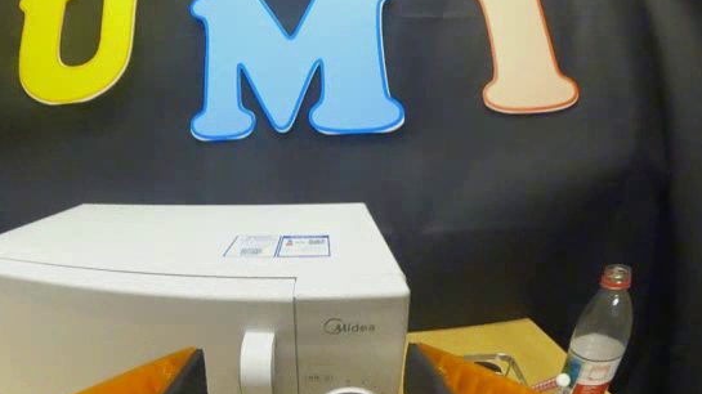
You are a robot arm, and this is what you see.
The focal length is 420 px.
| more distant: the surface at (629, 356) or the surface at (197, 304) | The surface at (629, 356). |
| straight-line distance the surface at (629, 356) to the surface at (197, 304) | 0.732 meters. |
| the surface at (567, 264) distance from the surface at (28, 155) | 0.965 meters. |
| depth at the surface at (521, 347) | 0.527 meters. |
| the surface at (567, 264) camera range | 0.596 meters. |
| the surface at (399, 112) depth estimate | 0.622 meters. |
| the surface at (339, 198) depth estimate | 0.640 meters. |
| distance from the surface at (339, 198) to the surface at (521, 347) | 0.370 meters. |
